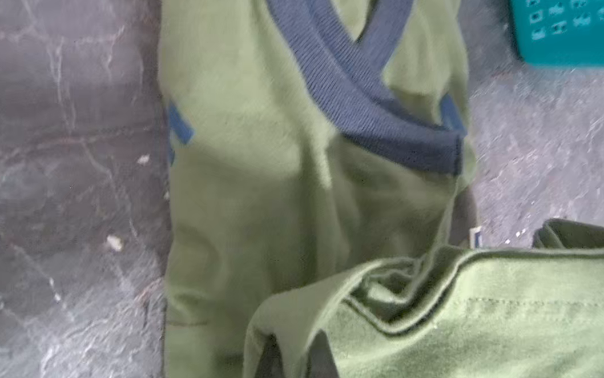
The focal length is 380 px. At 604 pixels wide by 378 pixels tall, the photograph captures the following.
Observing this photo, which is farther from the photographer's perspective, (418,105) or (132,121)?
(418,105)

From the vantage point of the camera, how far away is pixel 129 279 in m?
0.129

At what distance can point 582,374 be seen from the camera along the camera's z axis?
0.508 ft

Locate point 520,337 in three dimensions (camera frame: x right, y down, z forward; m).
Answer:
(0.079, 0.049, 0.147)

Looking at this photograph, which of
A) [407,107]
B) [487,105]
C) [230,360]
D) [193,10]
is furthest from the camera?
[487,105]

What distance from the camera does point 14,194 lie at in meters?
0.111

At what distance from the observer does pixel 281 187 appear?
135mm

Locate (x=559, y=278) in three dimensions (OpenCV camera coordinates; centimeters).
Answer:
(9.3, 2.9, 14.4)

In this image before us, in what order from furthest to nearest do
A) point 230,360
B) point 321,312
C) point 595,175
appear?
point 595,175 → point 230,360 → point 321,312

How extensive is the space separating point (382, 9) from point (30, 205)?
0.148 metres

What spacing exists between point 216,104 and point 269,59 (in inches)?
0.98

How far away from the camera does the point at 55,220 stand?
11.7 cm

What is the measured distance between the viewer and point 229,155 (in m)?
0.125

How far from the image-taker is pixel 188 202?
0.124 m

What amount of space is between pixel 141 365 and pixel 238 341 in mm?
32

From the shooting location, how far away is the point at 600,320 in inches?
5.90

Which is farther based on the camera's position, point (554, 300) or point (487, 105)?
point (487, 105)

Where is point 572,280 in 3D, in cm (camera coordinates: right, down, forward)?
(9.8, 3.0, 14.4)

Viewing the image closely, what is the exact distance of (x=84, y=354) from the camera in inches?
4.82

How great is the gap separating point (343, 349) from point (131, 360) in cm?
6.9

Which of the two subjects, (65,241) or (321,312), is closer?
(321,312)

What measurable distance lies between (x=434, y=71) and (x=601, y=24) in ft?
0.356

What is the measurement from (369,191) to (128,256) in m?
0.094
